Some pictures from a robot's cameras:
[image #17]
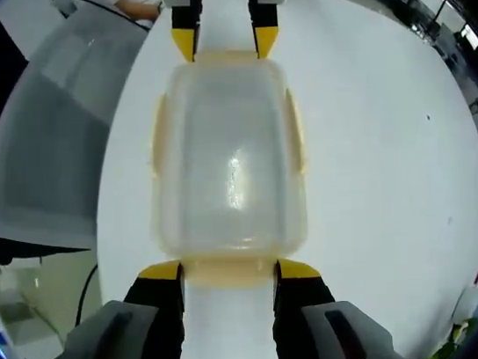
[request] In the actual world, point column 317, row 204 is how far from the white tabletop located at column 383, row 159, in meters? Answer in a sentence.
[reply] The distance from point column 317, row 204 to the white tabletop located at column 383, row 159 is 0.128m.
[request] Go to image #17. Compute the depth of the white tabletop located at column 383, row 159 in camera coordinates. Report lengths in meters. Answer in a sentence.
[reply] The white tabletop located at column 383, row 159 sits 0.201m from the camera.
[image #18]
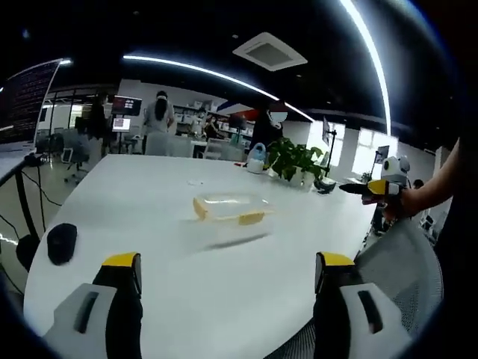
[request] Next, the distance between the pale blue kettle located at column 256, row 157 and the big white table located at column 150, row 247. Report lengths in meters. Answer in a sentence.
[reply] distance from the pale blue kettle located at column 256, row 157 to the big white table located at column 150, row 247 is roughly 0.965m
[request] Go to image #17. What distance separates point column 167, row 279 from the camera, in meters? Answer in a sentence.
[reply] The picture puts point column 167, row 279 at a depth of 0.080m.
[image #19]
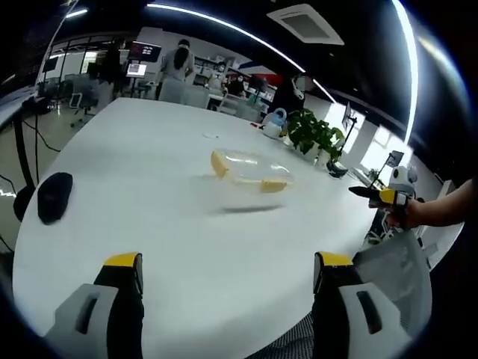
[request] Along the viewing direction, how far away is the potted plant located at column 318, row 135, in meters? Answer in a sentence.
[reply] Seen from the camera, the potted plant located at column 318, row 135 lies at a depth of 0.771m.
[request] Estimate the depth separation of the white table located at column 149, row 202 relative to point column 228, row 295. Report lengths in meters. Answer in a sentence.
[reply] Relative to point column 228, row 295, the white table located at column 149, row 202 is further back by 0.070m.
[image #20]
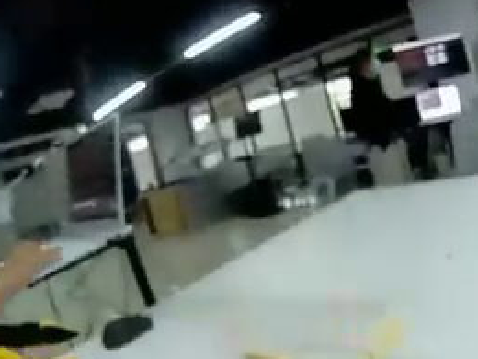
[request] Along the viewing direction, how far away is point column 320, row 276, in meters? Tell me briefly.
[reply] The scene depth at point column 320, row 276 is 0.651m.
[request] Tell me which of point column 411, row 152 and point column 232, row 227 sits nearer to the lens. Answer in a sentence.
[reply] Of point column 232, row 227 and point column 411, row 152, the one nearer the lens is point column 411, row 152.
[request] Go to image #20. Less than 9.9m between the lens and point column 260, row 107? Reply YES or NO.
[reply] YES
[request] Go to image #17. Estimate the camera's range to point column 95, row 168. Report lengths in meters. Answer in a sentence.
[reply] The picture puts point column 95, row 168 at a depth of 0.220m.
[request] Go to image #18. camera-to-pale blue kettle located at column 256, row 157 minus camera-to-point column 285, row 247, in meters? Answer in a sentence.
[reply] With point column 285, row 247 set to zero depth, the pale blue kettle located at column 256, row 157 sits at 0.786m.
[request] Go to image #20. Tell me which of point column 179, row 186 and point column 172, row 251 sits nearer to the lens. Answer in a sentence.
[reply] Between point column 172, row 251 and point column 179, row 186, the nearer to the camera turns out to be point column 172, row 251.
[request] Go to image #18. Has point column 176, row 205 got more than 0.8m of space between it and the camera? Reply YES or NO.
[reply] NO
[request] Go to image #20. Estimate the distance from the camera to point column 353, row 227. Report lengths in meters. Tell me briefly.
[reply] The scene depth at point column 353, row 227 is 0.897m.
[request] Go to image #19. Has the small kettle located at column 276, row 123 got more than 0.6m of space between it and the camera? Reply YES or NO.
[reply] YES
